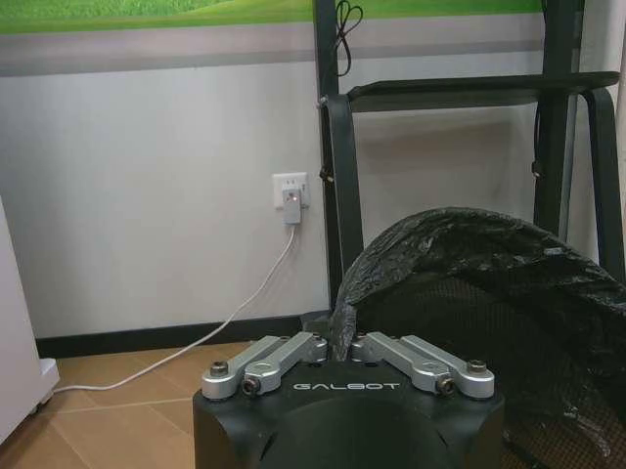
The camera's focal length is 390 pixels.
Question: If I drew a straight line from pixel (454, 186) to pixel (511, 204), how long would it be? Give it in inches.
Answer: 6.7

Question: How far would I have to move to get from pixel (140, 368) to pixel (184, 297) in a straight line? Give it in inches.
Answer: 7.7

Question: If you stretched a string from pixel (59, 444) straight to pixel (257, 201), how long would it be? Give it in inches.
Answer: 24.7

